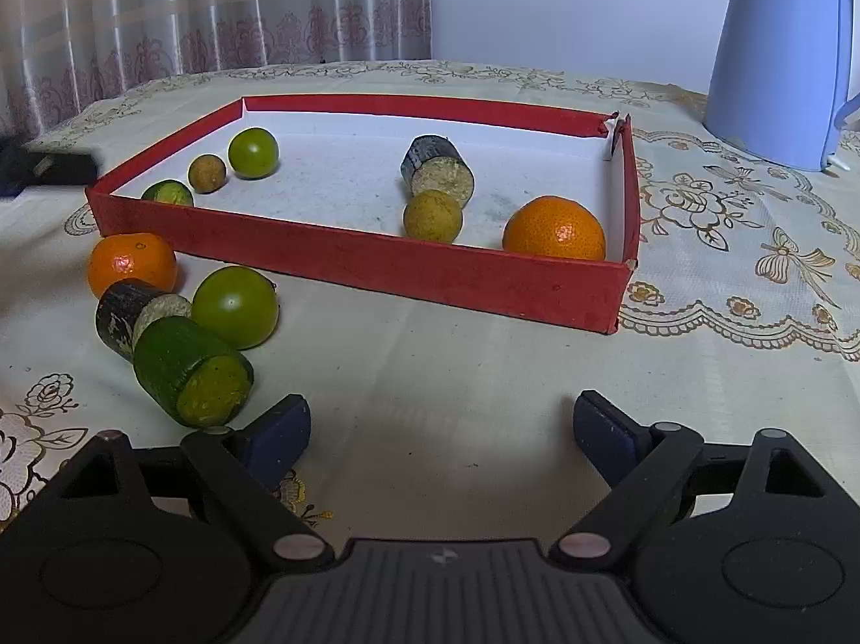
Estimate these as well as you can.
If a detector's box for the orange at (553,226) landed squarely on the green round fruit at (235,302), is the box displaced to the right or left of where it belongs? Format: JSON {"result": "left"}
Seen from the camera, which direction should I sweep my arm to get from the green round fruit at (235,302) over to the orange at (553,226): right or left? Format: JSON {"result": "right"}
